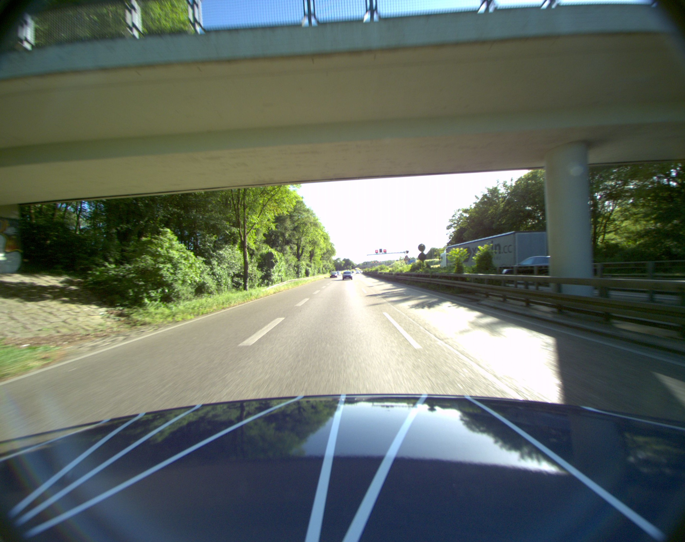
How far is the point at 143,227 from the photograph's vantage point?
14.5 metres

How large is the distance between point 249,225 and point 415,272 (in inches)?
627

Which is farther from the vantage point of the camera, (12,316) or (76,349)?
(12,316)

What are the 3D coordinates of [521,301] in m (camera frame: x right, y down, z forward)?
(5.85, 0.91, 7.92)

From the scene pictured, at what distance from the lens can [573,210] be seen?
7329 mm

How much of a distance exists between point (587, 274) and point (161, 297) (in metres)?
17.1

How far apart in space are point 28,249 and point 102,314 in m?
8.23

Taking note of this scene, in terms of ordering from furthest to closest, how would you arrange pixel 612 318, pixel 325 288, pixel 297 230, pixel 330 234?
pixel 330 234 → pixel 297 230 → pixel 325 288 → pixel 612 318

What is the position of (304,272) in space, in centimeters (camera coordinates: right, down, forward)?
(-706, -16, 4350)

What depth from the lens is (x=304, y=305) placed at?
12.1m

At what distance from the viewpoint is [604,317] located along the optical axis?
5303 mm

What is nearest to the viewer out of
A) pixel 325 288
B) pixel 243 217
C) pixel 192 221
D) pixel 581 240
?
pixel 581 240

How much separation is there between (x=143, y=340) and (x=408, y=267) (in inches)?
1089

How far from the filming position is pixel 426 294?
15.0 metres

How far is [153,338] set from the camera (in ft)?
22.1

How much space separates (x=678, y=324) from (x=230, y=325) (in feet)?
33.9

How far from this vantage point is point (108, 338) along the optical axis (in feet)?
26.3

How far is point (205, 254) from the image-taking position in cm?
1760

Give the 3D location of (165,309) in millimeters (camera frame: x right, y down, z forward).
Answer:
(-8781, 1750, 11871)

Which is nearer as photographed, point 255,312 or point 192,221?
point 255,312

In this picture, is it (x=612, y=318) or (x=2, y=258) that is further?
(x=2, y=258)

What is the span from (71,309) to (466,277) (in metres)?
17.4

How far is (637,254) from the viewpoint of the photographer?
19501 millimetres
